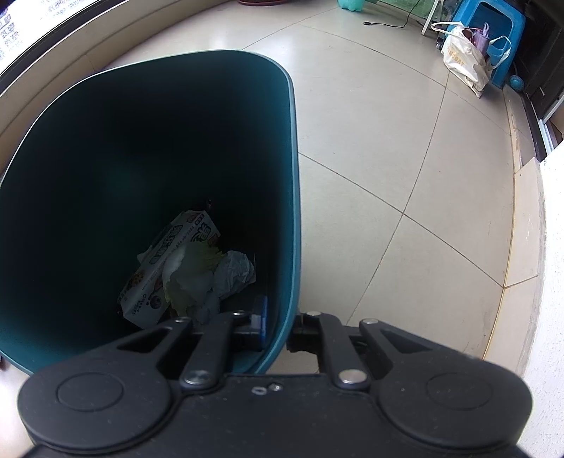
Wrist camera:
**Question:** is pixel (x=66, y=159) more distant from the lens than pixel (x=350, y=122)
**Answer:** no

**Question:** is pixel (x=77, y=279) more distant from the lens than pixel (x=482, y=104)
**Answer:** no

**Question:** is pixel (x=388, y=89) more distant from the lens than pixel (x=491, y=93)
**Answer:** no

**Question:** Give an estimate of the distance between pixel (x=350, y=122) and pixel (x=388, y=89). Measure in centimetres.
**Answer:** about 20.4 cm

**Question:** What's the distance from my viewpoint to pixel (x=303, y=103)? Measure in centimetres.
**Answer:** about 52.4 cm

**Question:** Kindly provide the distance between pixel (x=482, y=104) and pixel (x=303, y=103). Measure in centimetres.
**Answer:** about 64.5 cm

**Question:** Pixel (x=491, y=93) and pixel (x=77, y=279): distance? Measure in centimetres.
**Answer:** about 124.2 cm

